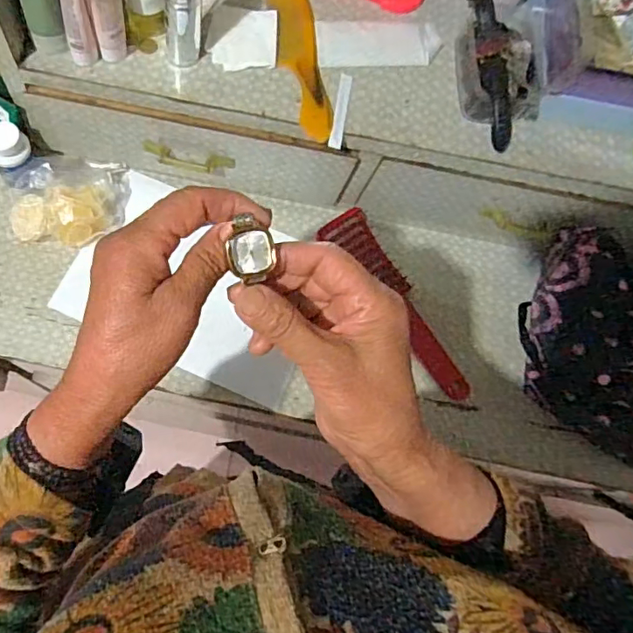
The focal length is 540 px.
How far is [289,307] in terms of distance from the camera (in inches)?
11.29

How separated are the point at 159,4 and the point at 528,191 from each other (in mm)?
424

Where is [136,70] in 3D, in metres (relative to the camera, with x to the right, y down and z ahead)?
(-0.189, -0.260, 0.524)

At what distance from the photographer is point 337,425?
294mm

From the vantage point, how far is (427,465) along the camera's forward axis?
0.305 meters

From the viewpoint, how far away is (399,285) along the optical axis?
0.674 meters

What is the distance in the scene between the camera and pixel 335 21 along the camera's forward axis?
59.0cm

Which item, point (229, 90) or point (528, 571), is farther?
point (229, 90)

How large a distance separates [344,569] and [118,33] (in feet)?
1.642

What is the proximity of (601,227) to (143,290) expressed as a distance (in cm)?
54.9

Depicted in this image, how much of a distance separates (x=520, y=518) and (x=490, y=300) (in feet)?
1.396

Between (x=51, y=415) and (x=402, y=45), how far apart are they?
0.534 m

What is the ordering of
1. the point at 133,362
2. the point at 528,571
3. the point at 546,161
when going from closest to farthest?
the point at 133,362 < the point at 528,571 < the point at 546,161

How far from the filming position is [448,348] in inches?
27.19

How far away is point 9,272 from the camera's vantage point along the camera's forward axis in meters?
0.593

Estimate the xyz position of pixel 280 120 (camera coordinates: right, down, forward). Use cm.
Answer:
(-4.1, -20.3, 54.6)

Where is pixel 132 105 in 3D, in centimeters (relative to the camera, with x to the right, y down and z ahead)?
(-19.5, -22.5, 53.1)

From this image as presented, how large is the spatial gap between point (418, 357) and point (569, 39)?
35.3cm

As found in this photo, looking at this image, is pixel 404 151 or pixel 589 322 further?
pixel 589 322

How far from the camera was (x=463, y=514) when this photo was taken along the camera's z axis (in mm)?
313

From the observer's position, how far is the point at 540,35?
589 millimetres

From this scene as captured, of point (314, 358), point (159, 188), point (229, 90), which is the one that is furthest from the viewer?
point (159, 188)

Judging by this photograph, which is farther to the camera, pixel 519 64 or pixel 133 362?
pixel 519 64
